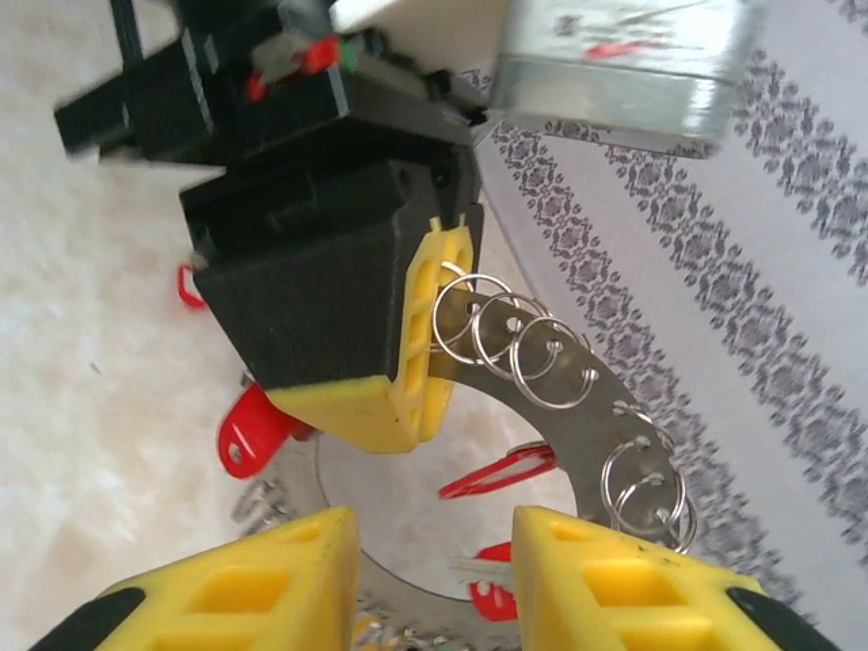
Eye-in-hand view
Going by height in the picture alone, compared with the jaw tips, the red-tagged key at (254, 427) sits higher.
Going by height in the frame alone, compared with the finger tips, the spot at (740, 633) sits lower.
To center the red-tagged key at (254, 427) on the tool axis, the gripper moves 0.054 m to the left and 0.023 m down.
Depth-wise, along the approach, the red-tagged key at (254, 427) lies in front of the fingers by 0.062 m.
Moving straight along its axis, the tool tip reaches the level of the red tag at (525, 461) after 0.054 m.
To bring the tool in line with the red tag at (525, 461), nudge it right.
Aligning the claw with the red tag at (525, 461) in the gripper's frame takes 0.026 m to the right and 0.029 m down.
